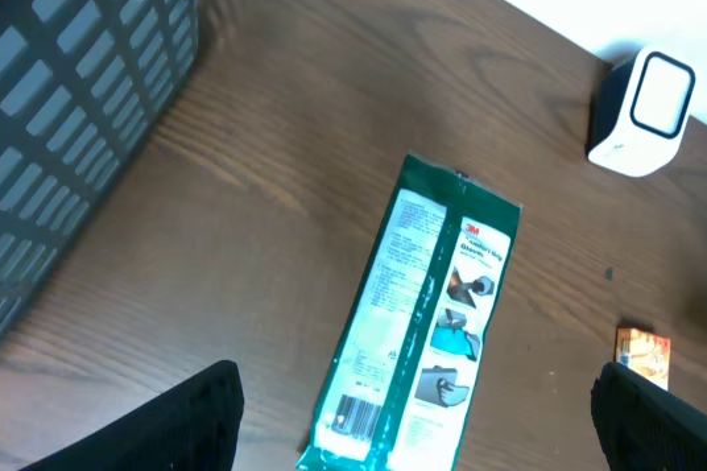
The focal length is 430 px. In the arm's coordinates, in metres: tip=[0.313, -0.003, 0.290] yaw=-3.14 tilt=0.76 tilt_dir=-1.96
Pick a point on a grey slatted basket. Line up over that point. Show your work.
Grey slatted basket: at (92, 53)
Going straight down, the gripper lands at: (293, 348)
Offset right in the image ~ -0.122 m
Offset up in the image ~ 0.144 m
Image right, in the arm's axes = (cos(yaw), sin(yaw)) = (cos(-3.14), sin(-3.14)) = (-1.000, -0.002)
Image up, in the arm's axes = (-sin(yaw), cos(yaw)) = (0.002, -1.000)
Move = offset right * image right + offset up * image up = -0.122 * (-1.000, -0.002) + 0.144 * (0.002, -1.000) = (0.122, -0.144) m
Goal = tip + move = (0.313, -0.003) + (0.122, -0.144) = (0.435, -0.147) m
Length of the move = sqrt(0.122**2 + (-0.144)**2) = 0.189 m
Already lined up (within 0.02 m)? 0.189 >= 0.02, so no
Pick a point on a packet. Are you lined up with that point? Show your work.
Packet: at (395, 399)
Going straight down, the gripper lands at: (293, 348)
Offset right in the image ~ 0.087 m
Offset up in the image ~ -0.042 m
Image right, in the arm's axes = (cos(yaw), sin(yaw)) = (cos(-3.14), sin(-3.14)) = (-1.000, -0.002)
Image up, in the arm's axes = (-sin(yaw), cos(yaw)) = (0.002, -1.000)
Move = offset right * image right + offset up * image up = 0.087 * (-1.000, -0.002) + (-0.042) * (0.002, -1.000) = (-0.087, 0.042) m
Goal = tip + move = (0.313, -0.003) + (-0.087, 0.042) = (0.226, 0.039) m
Length of the move = sqrt((-0.087)**2 + 0.042**2) = 0.097 m
Lined up (within 0.02 m)? 0.097 >= 0.02, so no
